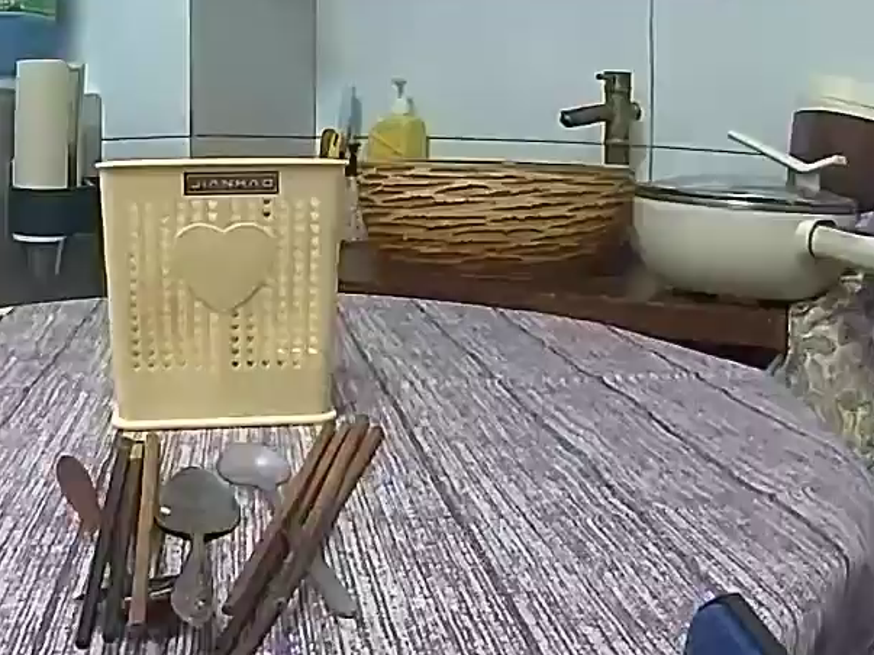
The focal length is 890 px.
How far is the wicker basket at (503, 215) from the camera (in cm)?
108.3
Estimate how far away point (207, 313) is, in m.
0.51
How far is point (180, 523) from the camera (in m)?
0.38
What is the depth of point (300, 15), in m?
1.48
